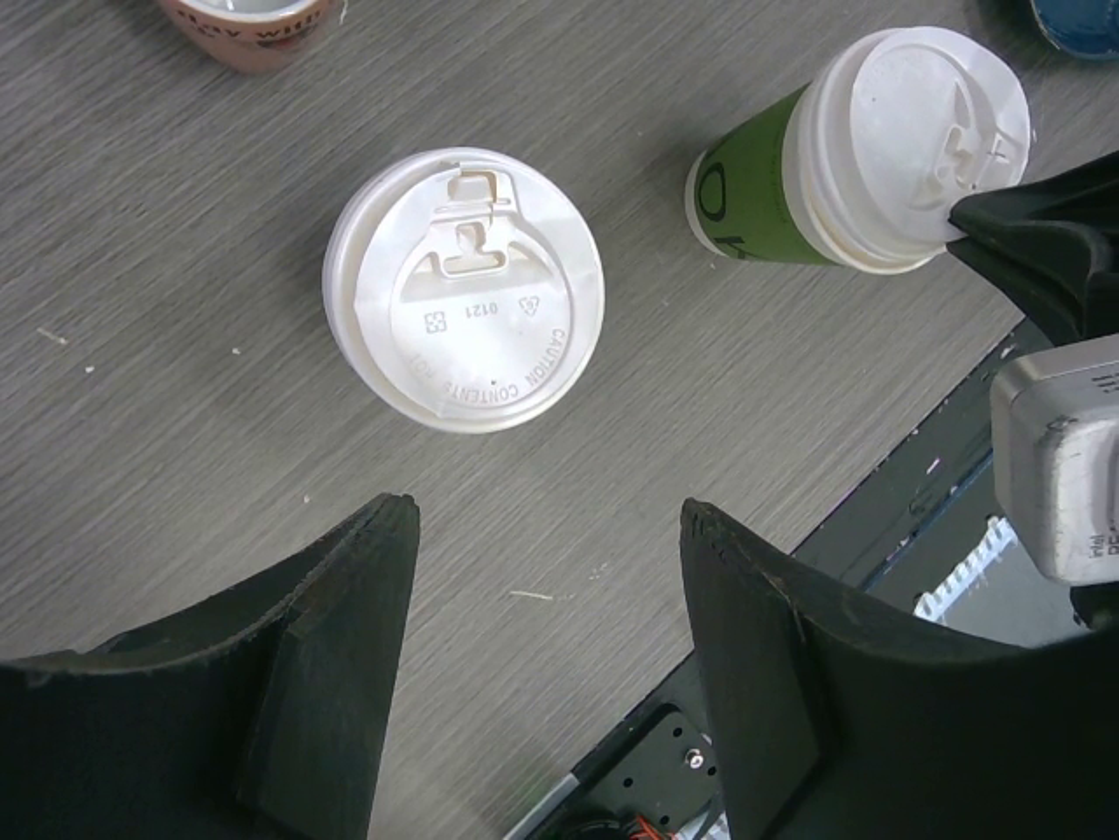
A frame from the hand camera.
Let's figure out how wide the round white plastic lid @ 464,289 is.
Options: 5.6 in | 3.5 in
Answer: 3.5 in
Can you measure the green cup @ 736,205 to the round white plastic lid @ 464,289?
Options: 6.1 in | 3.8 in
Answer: 6.1 in
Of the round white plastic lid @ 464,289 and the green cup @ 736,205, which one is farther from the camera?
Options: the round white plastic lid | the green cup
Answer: the green cup
